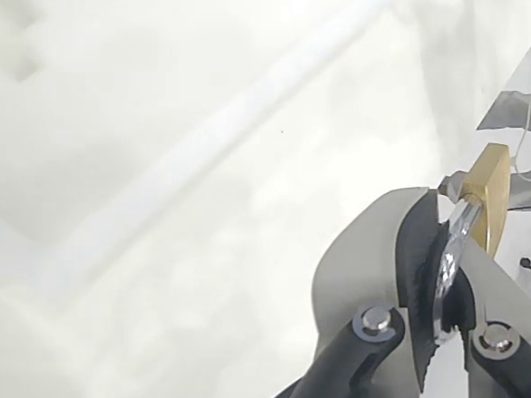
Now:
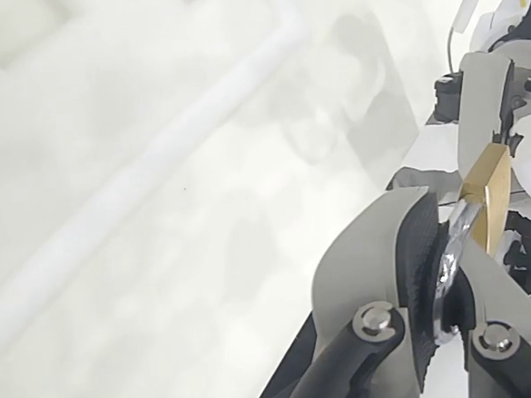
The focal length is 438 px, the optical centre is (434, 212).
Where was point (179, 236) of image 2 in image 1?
[272, 178]
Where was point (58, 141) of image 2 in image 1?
[188, 60]
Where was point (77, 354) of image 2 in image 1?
[180, 273]
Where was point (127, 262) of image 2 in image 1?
[228, 194]
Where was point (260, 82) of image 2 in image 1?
[353, 35]
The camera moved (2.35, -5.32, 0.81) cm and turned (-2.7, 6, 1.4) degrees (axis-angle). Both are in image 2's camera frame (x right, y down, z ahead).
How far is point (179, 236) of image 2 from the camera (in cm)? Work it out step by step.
In image 1: (272, 178)
Lens distortion: small
Corrected for the turn = (272, 178) rotated by (2.7, -6, -1.4) degrees = (216, 160)
Shift in y = 160 - 236 = -76 px
Pixels from centre = 160 - 212 = -52 px
Depth = (focal length × move down - pixels from centre × move ahead) / shift = (438 × (-5.32) - (-52) × 0.81) / (-76) = (-2330.16 - (-42.12)) / (-76) = -2288.04 / (-76) = 30.1 cm
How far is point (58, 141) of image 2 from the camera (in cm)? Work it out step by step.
In image 1: (188, 60)
Lens distortion: too large to triangulate
Depth ≈ 19.7 cm
